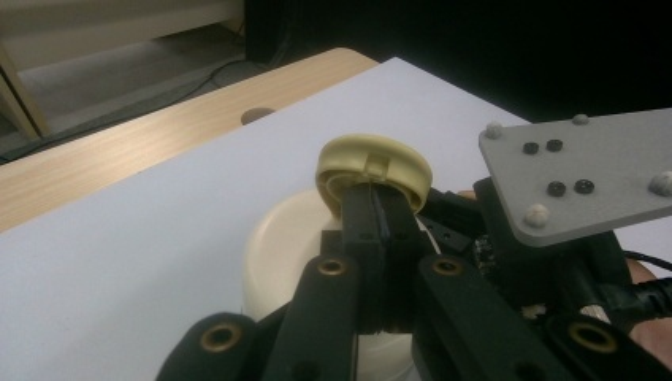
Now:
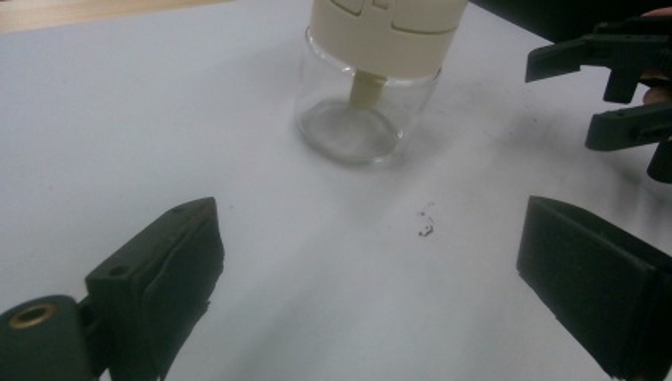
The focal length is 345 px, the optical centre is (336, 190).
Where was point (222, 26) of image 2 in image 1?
[173, 196]
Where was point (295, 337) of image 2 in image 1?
out of view
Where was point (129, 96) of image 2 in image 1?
[43, 357]
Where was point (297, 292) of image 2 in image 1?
out of view
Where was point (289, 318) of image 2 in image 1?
out of view
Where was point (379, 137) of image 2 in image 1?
out of view
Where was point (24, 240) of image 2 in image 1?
out of view
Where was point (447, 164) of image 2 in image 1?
out of view
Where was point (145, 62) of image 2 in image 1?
[72, 286]
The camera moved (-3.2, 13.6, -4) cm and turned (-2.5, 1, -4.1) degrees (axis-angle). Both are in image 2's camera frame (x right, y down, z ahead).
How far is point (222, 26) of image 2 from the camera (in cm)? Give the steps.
Same point in image 1: (173, 196)
Lens distortion: small
Corrected for the turn = (173, 196) rotated by (2.5, -1, 4.1) degrees = (166, 169)
Shift in y = 169 - 26 = 143 px
Pixels from centre = 169 - 190 = -21 px
Depth = (focal length · move down - pixels from centre · move ahead) / shift = (345 · 13.6 - (-21) · (-4)) / 143 = (4692 - 84) / 143 = 4608 / 143 = 32.2 cm
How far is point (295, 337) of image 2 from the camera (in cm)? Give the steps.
Same point in image 1: out of view, so can't triangulate
Depth ≈ 15.3 cm
